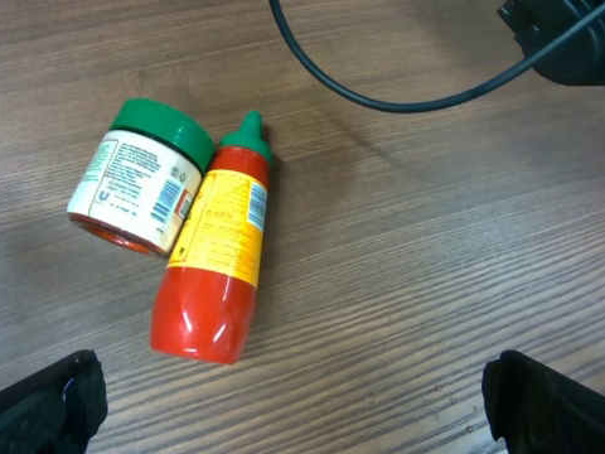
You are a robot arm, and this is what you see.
* **the surface at 358,82 distance to camera:** 362mm
* **depth order the surface at 39,346 vs the surface at 598,293 - farther:** the surface at 598,293
* **the surface at 531,344 range from camera:** 336mm
* **the surface at 494,35 ↔ the surface at 358,82 distance:** 165mm
* **the surface at 478,173 depth:** 365mm
